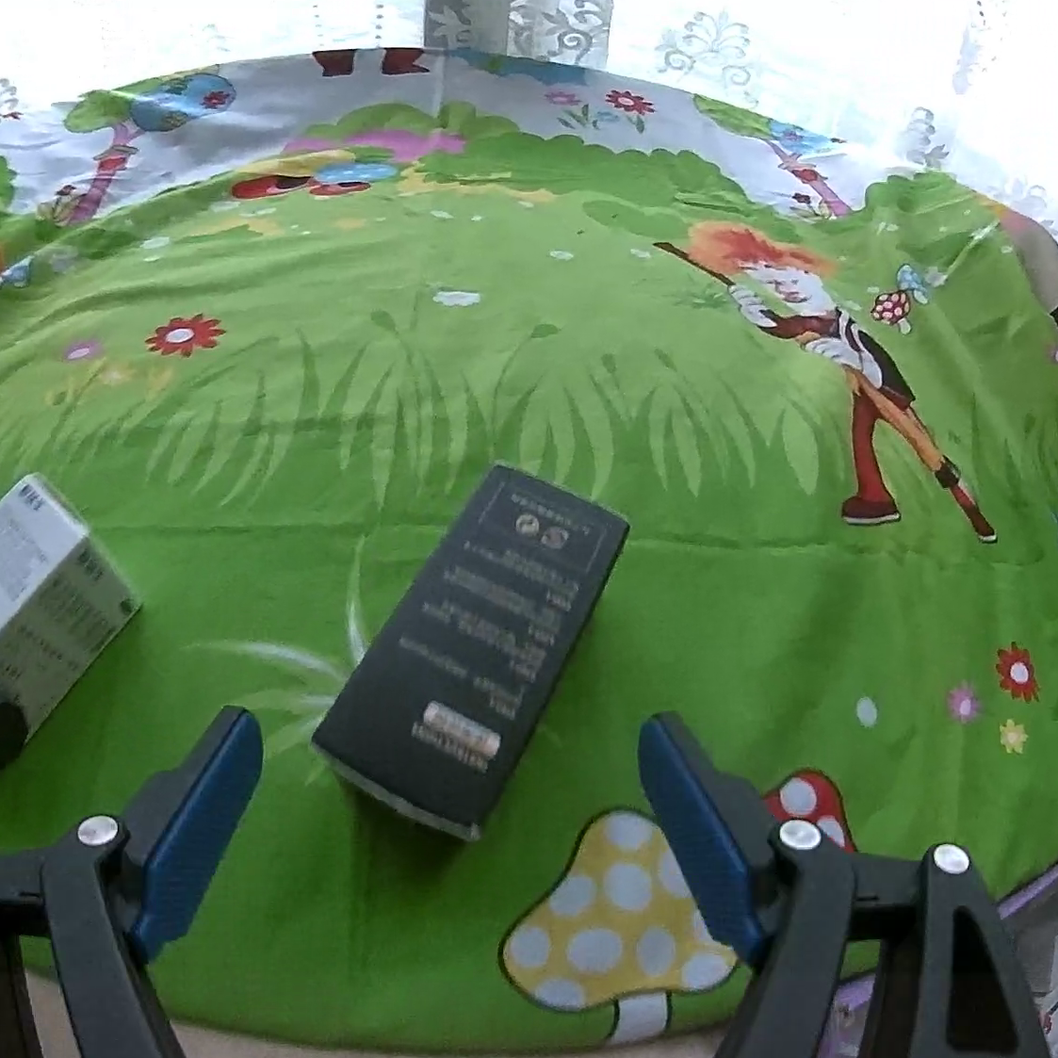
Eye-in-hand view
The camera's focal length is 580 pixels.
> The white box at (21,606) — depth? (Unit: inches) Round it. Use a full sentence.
The z-distance from the camera to the white box at (21,606) is 5 in.
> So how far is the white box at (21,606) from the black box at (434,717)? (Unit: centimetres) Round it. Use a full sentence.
The estimated distance from the black box at (434,717) to the white box at (21,606) is 11 cm.
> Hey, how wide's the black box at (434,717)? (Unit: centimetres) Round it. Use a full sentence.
The breadth of the black box at (434,717) is about 4 cm.
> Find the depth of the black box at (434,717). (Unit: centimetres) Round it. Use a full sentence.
The black box at (434,717) sits 11 cm from the camera.
